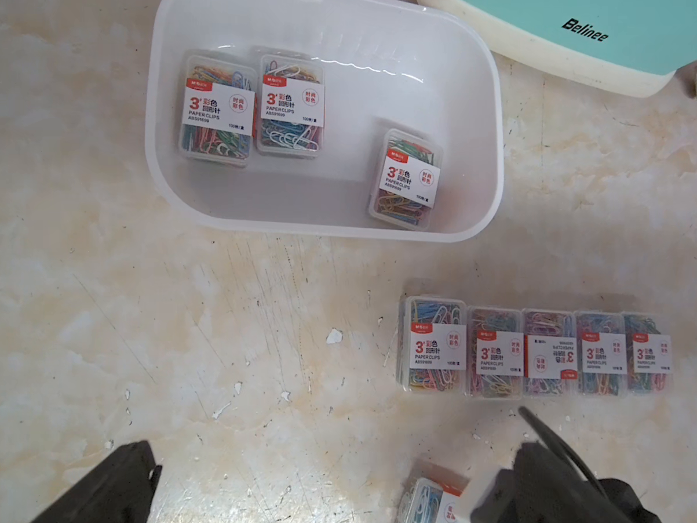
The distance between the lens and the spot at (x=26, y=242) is 25 centimetres.
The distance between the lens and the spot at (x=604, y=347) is 35 centimetres.
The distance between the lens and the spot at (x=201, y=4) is 25 centimetres.
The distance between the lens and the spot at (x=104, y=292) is 26 centimetres.
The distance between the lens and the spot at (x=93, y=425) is 25 centimetres.
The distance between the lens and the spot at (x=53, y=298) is 25 centimetres.
